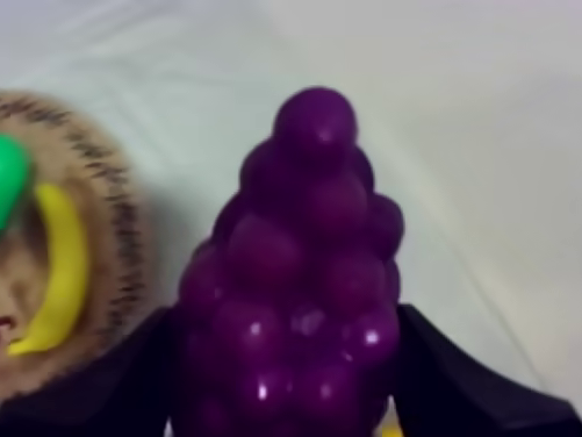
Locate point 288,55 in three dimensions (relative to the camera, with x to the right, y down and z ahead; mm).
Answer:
(-3, -187, 494)

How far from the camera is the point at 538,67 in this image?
0.383 m

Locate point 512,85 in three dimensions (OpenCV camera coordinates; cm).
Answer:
(22.2, -13.4, 40.1)

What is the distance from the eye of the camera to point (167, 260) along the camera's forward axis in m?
0.390

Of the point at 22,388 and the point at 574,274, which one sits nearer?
the point at 22,388

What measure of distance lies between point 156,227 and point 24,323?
147 millimetres

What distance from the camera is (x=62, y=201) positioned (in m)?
0.342

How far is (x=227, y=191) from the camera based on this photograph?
1.417 ft

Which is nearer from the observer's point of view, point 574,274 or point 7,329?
point 7,329

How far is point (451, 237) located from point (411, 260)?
69 mm

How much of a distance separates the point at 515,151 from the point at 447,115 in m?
0.082

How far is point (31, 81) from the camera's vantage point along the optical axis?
37.7 centimetres

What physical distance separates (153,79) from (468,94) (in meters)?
0.322

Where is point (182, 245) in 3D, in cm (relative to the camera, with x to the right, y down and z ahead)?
(-9.8, 2.5, 40.3)

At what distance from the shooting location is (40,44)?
0.386 m

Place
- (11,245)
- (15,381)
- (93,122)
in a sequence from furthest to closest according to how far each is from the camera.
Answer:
1. (93,122)
2. (11,245)
3. (15,381)

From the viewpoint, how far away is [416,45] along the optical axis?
439 mm

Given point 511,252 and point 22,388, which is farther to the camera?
point 511,252

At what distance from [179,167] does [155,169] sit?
0.078 ft

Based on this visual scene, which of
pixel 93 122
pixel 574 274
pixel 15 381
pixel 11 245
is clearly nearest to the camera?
pixel 15 381

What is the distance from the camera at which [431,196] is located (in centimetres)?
51.4

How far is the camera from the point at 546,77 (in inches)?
15.08

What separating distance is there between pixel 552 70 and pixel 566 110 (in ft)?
0.143
